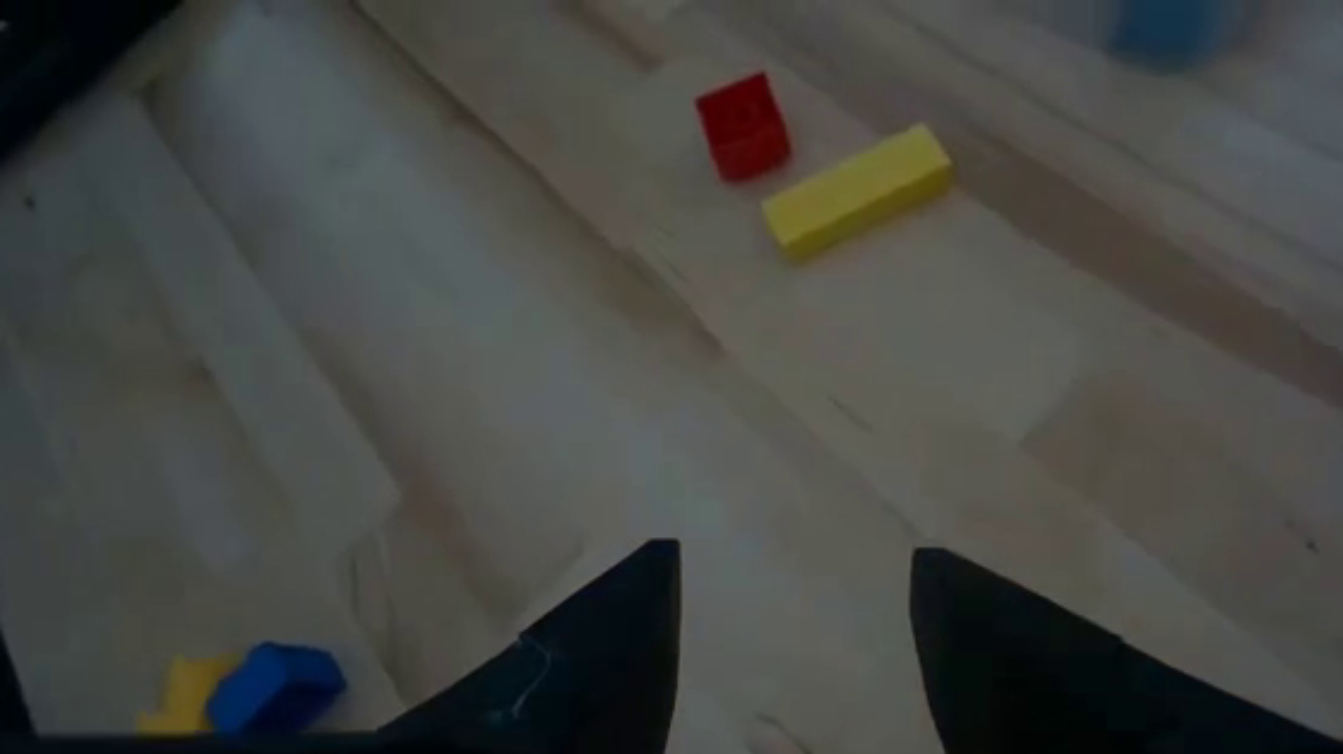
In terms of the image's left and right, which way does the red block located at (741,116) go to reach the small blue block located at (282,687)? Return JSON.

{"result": "left"}

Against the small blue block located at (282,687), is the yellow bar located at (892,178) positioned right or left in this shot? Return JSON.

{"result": "right"}

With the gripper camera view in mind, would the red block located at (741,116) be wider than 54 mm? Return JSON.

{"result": false}

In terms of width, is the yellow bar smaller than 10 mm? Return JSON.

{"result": false}

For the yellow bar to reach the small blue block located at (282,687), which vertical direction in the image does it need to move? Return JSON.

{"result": "down"}

